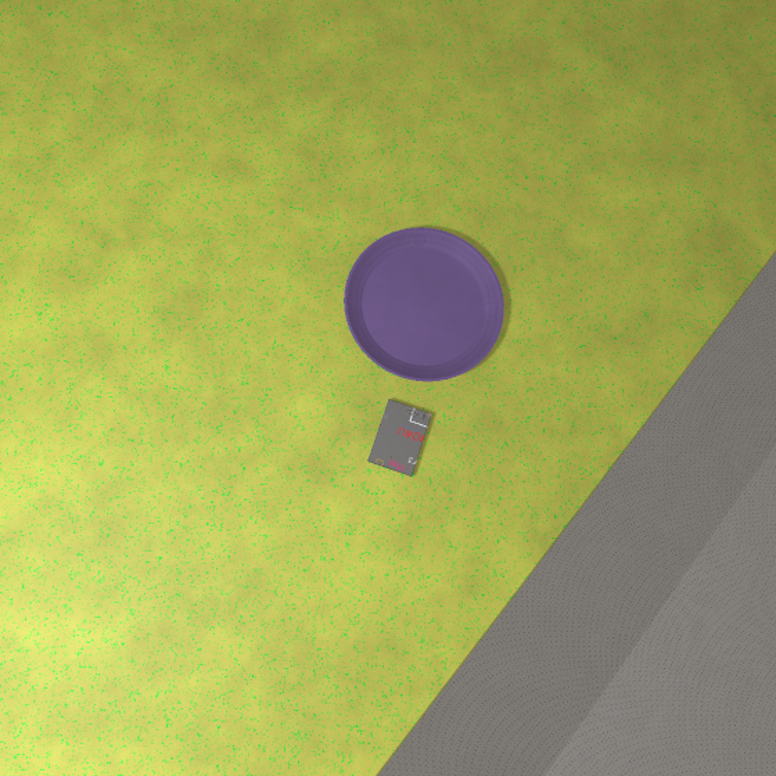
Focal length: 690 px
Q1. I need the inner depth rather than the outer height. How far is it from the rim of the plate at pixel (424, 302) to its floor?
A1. Around 1cm.

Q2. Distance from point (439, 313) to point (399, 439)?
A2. Around 14cm.

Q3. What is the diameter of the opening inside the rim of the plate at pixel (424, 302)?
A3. Around 15cm.

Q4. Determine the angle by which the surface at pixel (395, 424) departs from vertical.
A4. Around 90°.

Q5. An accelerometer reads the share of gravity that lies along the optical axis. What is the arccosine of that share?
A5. Around 14°.

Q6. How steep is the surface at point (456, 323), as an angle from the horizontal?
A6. Around 0°.

